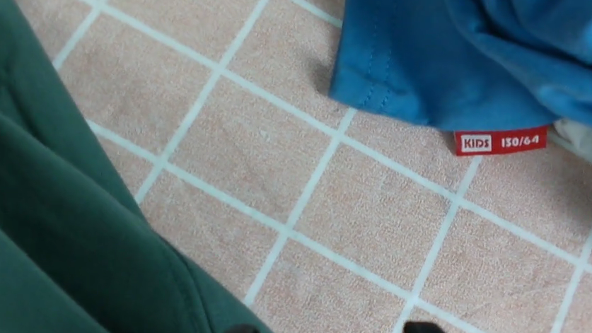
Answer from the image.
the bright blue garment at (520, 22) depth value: 16.7 cm
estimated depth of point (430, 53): 21.2 cm
